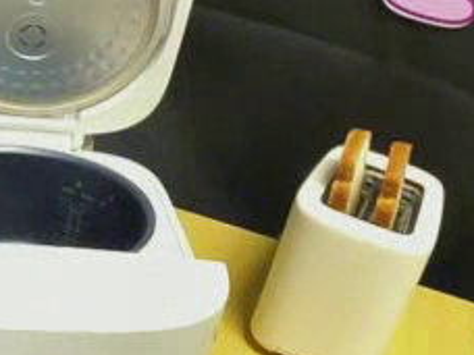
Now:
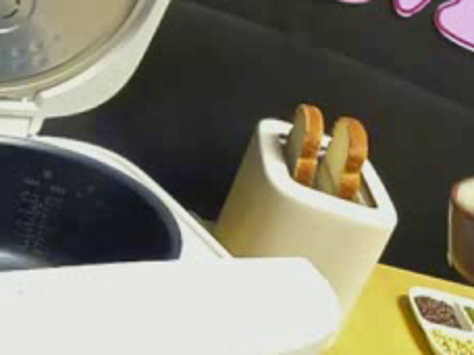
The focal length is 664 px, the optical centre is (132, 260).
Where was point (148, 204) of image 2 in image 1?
[142, 210]
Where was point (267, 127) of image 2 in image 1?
[331, 154]
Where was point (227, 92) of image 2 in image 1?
[330, 124]
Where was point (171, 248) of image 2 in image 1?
[137, 243]
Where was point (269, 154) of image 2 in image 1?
[314, 178]
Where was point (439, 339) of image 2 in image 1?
out of view
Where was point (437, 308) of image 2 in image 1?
out of view
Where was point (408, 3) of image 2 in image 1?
out of view
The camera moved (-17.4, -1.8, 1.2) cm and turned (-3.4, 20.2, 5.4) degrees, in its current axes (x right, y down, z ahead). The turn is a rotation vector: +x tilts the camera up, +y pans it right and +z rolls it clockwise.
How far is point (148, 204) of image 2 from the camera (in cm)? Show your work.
In image 1: (142, 210)
Lens distortion: too large to triangulate
Depth ~ 43.3 cm
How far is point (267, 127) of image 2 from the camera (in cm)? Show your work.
In image 1: (331, 154)
Lens distortion: too large to triangulate
Depth ~ 64.7 cm
